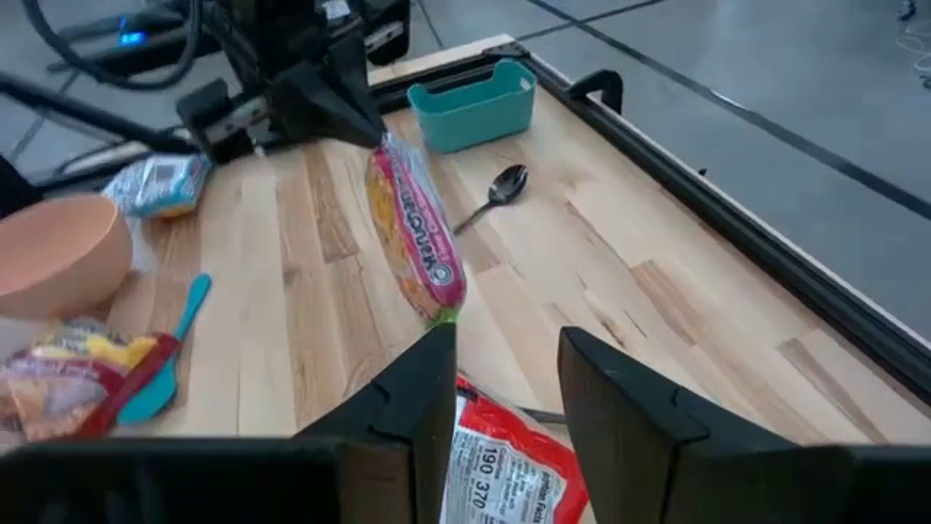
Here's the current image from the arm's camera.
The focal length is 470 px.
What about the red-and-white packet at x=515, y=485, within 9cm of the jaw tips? no
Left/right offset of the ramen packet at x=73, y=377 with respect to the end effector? left 0.316m
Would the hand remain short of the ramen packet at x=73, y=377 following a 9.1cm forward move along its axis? yes
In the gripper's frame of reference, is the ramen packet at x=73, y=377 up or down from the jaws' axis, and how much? down 0.155m
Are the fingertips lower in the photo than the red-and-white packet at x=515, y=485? no
